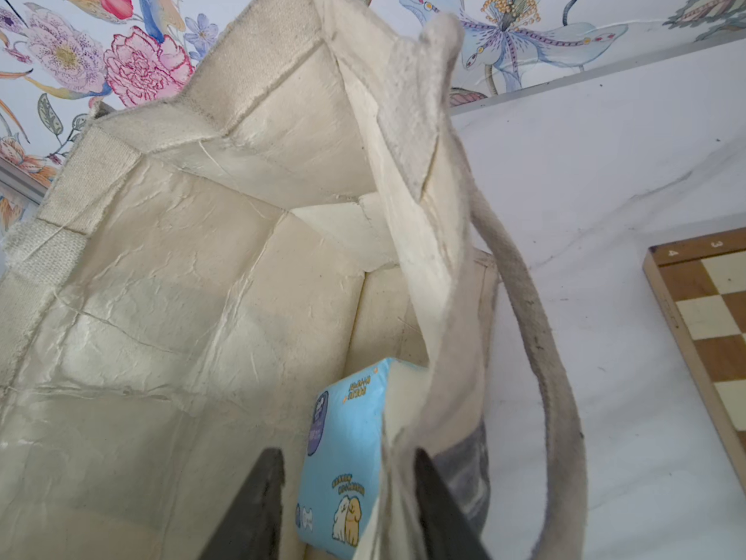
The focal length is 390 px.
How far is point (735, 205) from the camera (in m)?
0.31
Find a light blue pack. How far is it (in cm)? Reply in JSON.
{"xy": [339, 485], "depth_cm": 23.3}
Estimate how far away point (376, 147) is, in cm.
13.4
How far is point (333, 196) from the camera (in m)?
0.28
